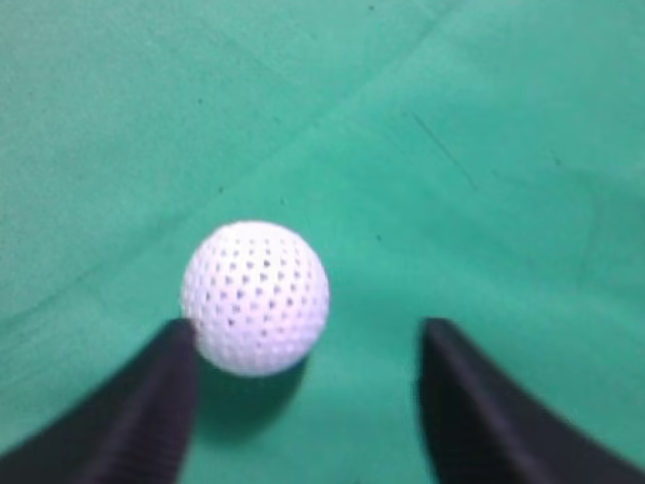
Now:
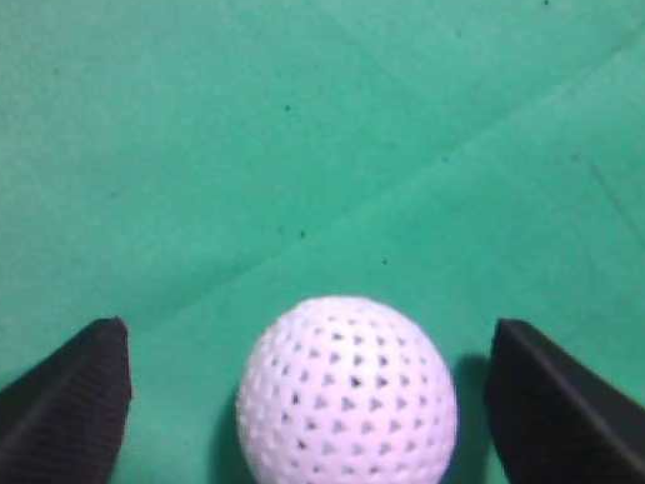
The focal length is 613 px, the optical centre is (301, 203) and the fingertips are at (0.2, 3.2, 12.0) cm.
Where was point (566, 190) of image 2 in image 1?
[402, 138]
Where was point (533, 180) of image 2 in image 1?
[378, 133]
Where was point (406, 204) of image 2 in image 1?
[292, 160]
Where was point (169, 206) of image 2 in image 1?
[122, 181]
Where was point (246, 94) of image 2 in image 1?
[169, 94]
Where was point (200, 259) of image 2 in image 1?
[149, 216]
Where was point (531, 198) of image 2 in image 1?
[378, 145]
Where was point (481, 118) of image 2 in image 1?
[338, 93]
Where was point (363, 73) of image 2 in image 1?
[250, 71]
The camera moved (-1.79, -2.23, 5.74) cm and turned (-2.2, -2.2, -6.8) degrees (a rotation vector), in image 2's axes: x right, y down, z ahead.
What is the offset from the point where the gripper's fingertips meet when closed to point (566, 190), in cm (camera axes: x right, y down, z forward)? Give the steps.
Same point in image 1: (402, 138)
Lens distortion: small
Corrected for the turn = (402, 138) rotated by (2.2, 2.2, 6.8) degrees = (435, 128)
Shift in x = 435 - 566 = -131 px
Pixels from centre = 435 - 301 = 134 px
Depth = (focal length * move right - pixels from centre * move ahead) / shift = (613 * (-1.79) - 134 * 5.74) / (-131) = (-1097.27 - 769.16) / (-131) = -1866.43 / (-131) = 14.2 cm
Right of the camera = (x - centre x) * depth / focal length = (566 - 301) * 14.2 / 613 = 6.1 cm
Down from the camera = (y - centre y) * depth / focal length = (190 - 203) * 14.2 / 613 = -0.3 cm
From the fingertips = (right, down, depth) - fingertips = (6.1, -0.3, 14.2) - (0.2, 3.2, 12.0) = (5.9, -3.5, 2.2) cm
Would the fingertips close on that exact spot? no
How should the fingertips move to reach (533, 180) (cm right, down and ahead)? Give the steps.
Same point in image 1: (378, 133)
Lens distortion: small
Corrected for the turn = (378, 133) rotated by (2.2, 2.2, 6.8) degrees = (412, 120)
Shift in x = 412 - 533 = -121 px
Pixels from centre = 412 - 301 = 111 px
Depth = (focal length * move right - pixels from centre * move ahead) / shift = (613 * (-1.79) - 111 * 5.74) / (-121) = (-1097.27 - 637.14) / (-121) = -1734.41 / (-121) = 14.3 cm
Right of the camera = (x - centre x) * depth / focal length = (533 - 301) * 14.3 / 613 = 5.4 cm
Down from the camera = (y - centre y) * depth / focal length = (180 - 203) * 14.3 / 613 = -0.5 cm
From the fingertips = (right, down, depth) - fingertips = (5.4, -0.5, 14.3) - (0.2, 3.2, 12.0) = (5.2, -3.7, 2.3) cm
Would the fingertips close on that exact spot? no
